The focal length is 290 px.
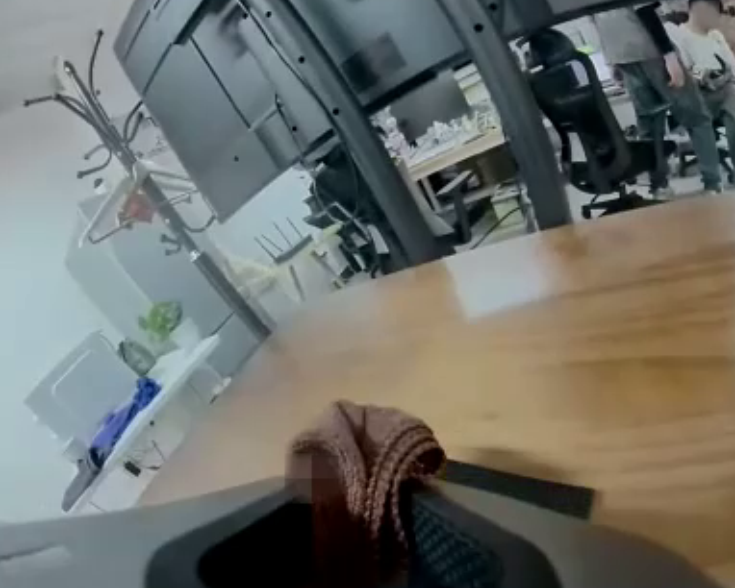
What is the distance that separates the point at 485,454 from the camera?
0.16 meters

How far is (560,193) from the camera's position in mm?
339

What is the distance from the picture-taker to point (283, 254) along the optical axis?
1795 millimetres

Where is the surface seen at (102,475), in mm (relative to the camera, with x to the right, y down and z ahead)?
(-589, 379, 419)

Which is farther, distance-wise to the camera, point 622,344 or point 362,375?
point 362,375

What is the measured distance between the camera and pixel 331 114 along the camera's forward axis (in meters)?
0.39

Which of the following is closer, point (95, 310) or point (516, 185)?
point (95, 310)

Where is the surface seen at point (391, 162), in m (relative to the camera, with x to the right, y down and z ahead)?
(0.035, -0.193, 0.414)

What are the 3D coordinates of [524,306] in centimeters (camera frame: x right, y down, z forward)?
(14.9, 0.9, 25.8)

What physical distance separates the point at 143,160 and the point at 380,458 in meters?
0.96

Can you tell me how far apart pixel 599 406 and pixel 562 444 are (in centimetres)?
3.5

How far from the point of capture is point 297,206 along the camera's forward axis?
2.34 m

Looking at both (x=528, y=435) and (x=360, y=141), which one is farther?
(x=360, y=141)

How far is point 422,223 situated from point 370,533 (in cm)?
42.6

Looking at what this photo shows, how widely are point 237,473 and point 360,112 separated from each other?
0.48 metres

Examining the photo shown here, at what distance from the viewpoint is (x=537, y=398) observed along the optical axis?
0.564 ft

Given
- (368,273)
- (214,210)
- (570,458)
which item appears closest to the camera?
(570,458)

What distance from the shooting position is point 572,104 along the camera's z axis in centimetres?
116.2

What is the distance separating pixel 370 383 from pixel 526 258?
0.768 ft

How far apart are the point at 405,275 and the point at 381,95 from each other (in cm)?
29.6

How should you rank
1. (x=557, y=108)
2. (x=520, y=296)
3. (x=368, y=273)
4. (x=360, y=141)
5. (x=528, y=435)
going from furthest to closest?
1. (x=368, y=273)
2. (x=557, y=108)
3. (x=360, y=141)
4. (x=520, y=296)
5. (x=528, y=435)

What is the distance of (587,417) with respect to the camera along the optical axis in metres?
0.14

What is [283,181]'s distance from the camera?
2.29 metres
